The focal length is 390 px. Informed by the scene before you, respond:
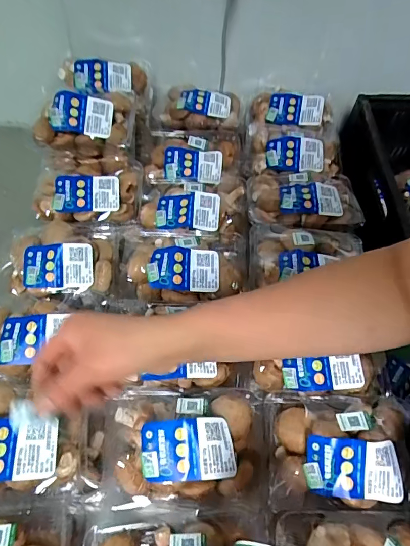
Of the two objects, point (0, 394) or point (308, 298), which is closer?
point (308, 298)

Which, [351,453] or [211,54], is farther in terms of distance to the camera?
[211,54]

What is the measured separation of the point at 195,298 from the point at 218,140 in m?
0.317

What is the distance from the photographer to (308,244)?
55.4cm

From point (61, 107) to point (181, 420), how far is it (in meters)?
0.485

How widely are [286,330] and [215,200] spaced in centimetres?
31.3

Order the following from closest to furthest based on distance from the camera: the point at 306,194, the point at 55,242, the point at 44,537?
the point at 44,537
the point at 55,242
the point at 306,194

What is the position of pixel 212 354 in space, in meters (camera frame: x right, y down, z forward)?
(0.006, 0.069, 0.325)

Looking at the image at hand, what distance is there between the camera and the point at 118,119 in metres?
0.646

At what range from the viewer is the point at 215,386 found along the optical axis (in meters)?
0.474

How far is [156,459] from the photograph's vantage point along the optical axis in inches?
15.36

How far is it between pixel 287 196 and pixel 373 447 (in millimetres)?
373

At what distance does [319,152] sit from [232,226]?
0.220m

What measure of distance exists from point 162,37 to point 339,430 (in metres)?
0.732

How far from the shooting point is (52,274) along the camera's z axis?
51.7 cm

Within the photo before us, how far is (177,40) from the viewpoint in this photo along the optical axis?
74.2 cm

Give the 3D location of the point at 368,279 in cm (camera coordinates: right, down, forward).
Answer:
(14.3, 0.6, 34.7)

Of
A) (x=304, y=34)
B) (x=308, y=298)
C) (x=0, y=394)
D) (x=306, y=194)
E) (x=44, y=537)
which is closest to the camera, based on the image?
(x=308, y=298)

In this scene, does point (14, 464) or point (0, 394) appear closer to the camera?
point (14, 464)

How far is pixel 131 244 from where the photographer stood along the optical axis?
65.8cm

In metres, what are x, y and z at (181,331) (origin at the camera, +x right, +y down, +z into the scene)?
(-0.019, 0.047, 0.311)

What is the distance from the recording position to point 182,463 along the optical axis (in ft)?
1.283

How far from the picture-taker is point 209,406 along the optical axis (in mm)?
443
